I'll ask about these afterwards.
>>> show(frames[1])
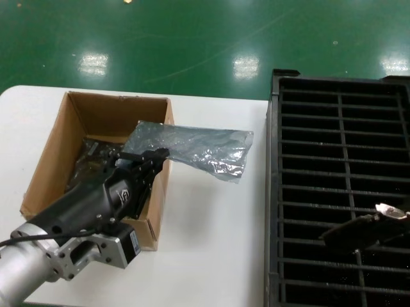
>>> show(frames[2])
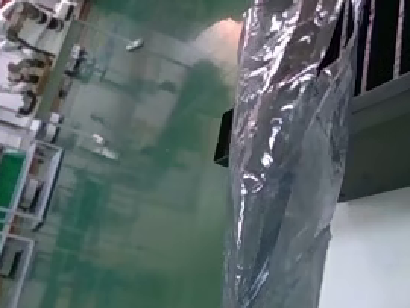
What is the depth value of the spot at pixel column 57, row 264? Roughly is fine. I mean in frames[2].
557cm
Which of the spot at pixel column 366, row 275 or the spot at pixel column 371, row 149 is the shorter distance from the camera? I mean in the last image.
the spot at pixel column 371, row 149
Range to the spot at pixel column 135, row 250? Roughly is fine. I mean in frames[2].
380cm
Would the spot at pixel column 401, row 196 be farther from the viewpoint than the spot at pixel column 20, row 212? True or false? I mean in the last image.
false
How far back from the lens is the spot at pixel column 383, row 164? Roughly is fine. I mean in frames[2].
55cm
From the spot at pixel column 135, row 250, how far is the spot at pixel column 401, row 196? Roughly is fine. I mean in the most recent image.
331cm
